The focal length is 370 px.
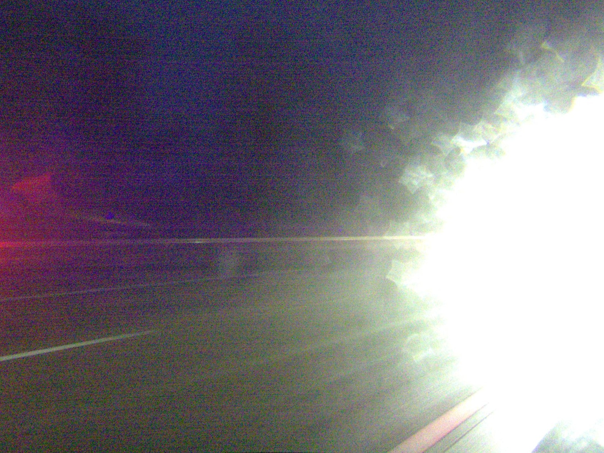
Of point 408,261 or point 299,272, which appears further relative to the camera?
point 408,261

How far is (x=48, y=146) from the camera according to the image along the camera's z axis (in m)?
32.6

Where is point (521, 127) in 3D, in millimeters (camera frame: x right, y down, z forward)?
(41710, -18221, 74178)

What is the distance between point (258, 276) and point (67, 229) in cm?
1768

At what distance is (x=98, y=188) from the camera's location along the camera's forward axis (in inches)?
1638

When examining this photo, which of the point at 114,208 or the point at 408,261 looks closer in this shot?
the point at 408,261

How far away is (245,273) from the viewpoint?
36.5ft

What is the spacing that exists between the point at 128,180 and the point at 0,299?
122 ft

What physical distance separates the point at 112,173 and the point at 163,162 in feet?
27.5

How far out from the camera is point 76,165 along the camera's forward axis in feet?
105

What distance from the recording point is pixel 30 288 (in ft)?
24.2

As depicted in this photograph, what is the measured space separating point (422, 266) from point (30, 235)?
2152 cm

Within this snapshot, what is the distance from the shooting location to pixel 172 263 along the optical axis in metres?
13.3

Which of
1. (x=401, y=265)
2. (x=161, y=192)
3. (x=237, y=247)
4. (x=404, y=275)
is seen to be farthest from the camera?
(x=161, y=192)

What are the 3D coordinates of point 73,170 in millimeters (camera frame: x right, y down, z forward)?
(-18222, -4336, 28654)

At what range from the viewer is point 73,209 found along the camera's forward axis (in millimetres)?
32422

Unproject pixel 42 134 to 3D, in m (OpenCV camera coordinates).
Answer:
(-23.26, -7.97, 32.09)

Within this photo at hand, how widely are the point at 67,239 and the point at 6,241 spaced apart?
3.01 m

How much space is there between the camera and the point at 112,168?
1984 inches

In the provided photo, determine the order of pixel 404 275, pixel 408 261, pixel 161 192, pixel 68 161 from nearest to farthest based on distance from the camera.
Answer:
1. pixel 404 275
2. pixel 408 261
3. pixel 68 161
4. pixel 161 192

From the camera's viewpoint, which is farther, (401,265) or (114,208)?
(114,208)

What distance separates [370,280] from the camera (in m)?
10.0

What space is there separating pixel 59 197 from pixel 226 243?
1555 cm
